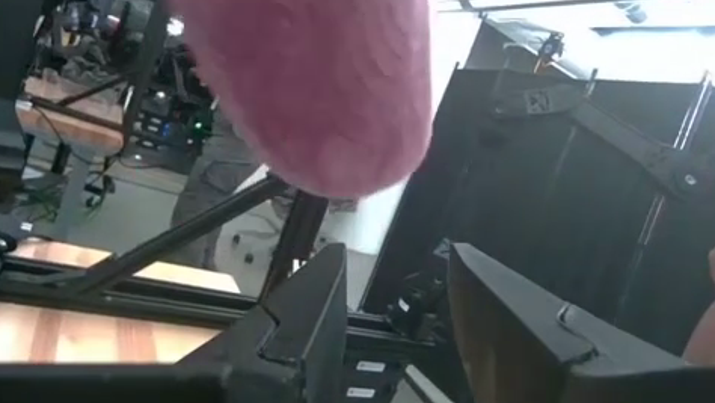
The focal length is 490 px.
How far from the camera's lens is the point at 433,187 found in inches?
116.77

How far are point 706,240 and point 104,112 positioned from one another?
219.2 centimetres

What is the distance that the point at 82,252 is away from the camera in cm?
64.3

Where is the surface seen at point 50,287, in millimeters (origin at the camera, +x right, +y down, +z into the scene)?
(-319, 89, 507)

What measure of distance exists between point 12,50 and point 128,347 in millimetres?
305

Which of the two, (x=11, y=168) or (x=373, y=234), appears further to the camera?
(x=373, y=234)

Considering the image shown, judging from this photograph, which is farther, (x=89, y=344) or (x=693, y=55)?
(x=693, y=55)

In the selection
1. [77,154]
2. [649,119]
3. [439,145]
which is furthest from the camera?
[439,145]

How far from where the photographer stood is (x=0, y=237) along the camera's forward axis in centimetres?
47.6

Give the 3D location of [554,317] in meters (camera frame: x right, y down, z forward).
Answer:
(0.028, 0.017, 0.071)

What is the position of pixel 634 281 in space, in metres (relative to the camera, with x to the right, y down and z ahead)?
(1.021, 0.294, 1.803)

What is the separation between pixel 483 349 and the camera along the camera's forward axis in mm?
86

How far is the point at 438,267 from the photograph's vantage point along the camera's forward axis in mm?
732

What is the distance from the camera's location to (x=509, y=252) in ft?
7.674

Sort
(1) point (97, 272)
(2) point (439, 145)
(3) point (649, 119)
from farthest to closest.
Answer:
(2) point (439, 145) > (3) point (649, 119) > (1) point (97, 272)

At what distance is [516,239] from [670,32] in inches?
81.13

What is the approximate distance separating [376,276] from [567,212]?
1.451m

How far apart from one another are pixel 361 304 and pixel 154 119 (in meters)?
1.750

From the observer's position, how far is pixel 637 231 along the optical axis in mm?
1838

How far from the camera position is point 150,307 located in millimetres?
556

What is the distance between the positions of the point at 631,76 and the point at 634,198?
545mm

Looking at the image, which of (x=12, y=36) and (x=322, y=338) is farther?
(x=12, y=36)

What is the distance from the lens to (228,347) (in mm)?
62
